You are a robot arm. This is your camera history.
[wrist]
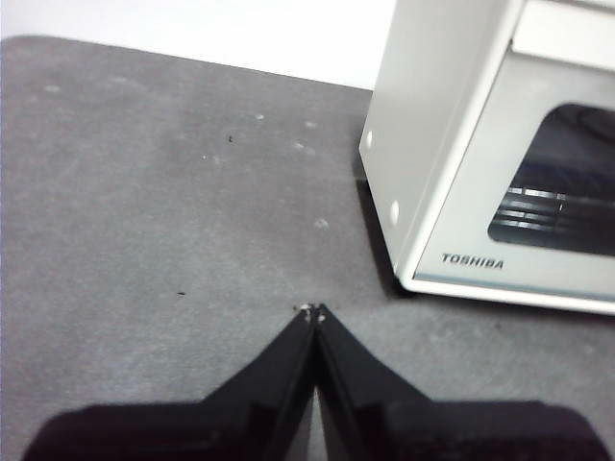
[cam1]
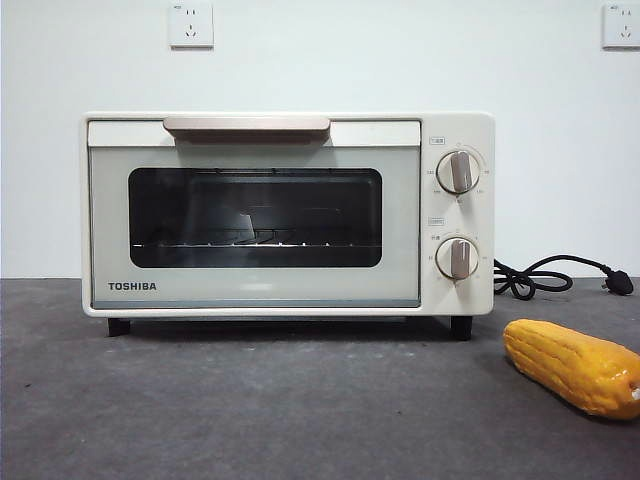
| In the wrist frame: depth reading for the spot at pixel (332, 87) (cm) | 70.2 |
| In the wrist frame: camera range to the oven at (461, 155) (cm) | 22.5 |
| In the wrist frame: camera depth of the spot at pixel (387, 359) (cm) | 26.5 |
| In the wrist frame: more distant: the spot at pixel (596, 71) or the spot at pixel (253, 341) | spot at pixel (253, 341) |
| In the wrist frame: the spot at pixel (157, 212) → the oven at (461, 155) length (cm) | 23.2 |
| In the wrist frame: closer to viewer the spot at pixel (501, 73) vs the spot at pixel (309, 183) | spot at pixel (501, 73) |
